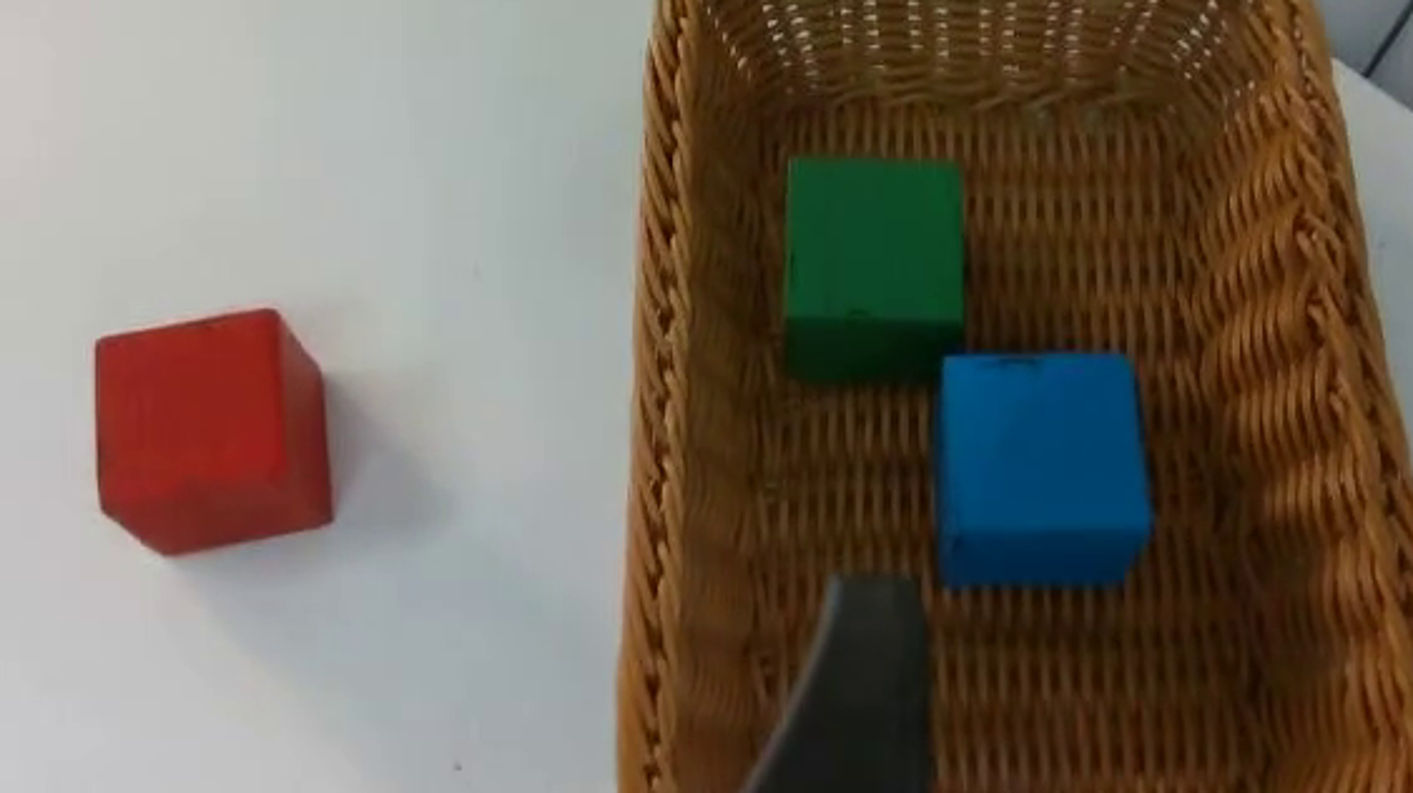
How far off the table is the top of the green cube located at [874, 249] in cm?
6.3 centimeters
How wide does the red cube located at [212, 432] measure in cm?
6.0 centimeters
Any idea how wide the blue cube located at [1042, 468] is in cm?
5.3 centimeters
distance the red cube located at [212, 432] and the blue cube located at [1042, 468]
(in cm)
21.7 centimeters
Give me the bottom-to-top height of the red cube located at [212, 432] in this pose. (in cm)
5.1 centimeters
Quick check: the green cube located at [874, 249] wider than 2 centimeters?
Yes
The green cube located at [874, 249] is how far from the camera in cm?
41.8 centimeters
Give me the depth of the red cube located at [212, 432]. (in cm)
40.5 centimeters
